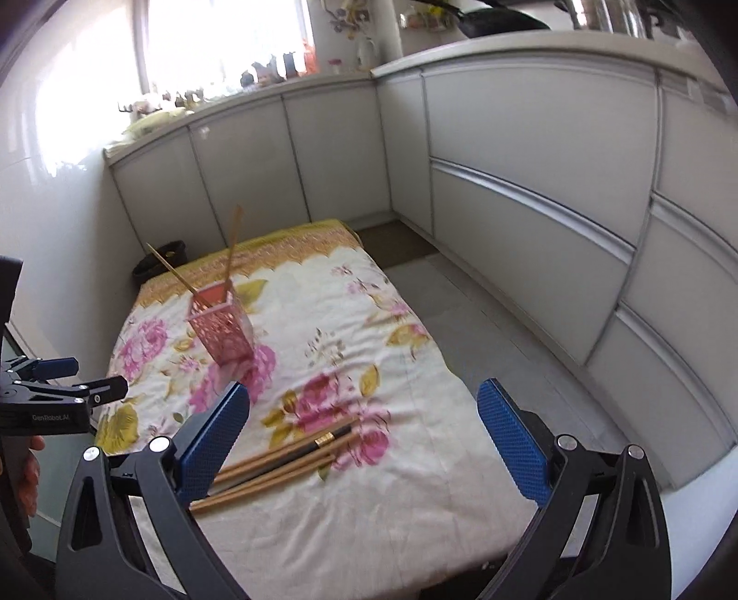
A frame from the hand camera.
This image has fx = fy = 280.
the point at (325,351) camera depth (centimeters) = 39.4
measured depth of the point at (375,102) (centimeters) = 100.8
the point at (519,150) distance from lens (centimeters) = 50.0
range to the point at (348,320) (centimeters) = 43.7
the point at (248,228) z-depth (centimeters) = 116.2
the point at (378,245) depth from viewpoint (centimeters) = 126.1
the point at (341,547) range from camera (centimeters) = 19.0
